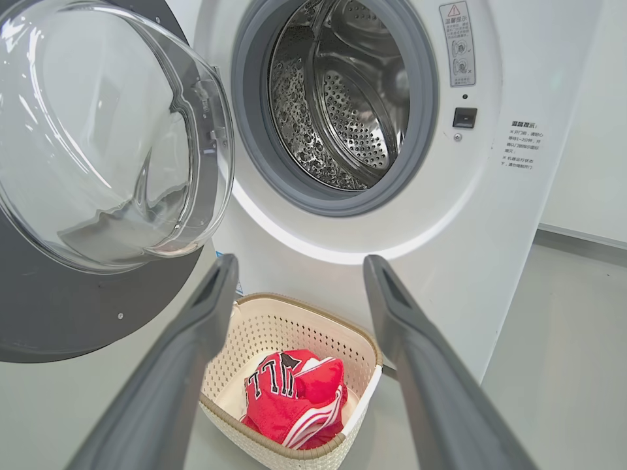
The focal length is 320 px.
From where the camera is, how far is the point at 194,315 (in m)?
0.082

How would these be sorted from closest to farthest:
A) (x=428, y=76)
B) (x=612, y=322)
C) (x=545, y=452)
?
(x=428, y=76) < (x=545, y=452) < (x=612, y=322)

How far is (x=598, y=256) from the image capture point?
957 millimetres

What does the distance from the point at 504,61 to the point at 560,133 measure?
88 millimetres

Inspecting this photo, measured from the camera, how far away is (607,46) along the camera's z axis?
2.415 ft

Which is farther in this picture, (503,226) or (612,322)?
(612,322)

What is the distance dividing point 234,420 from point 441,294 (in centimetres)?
34.2

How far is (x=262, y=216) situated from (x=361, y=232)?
0.660ft

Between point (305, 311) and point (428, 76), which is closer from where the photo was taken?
point (428, 76)

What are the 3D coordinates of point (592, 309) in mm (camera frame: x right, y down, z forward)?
(658, 177, 770)

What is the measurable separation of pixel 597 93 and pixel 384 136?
1.599 ft

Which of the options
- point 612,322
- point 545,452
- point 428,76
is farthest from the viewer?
point 612,322

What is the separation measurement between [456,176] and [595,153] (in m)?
0.684

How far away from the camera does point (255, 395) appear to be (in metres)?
0.450

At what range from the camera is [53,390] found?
596mm

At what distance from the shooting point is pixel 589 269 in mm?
906

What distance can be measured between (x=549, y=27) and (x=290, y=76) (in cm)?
63.3

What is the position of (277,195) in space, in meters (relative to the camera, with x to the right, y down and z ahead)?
(-0.066, -0.071, 0.579)

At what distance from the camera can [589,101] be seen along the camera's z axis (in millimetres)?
795

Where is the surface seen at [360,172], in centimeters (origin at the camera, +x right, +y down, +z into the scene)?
(12.6, -17.1, 90.9)

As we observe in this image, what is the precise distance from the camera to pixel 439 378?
6.7 centimetres

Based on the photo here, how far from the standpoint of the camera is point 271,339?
635mm

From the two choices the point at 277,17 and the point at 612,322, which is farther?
the point at 612,322
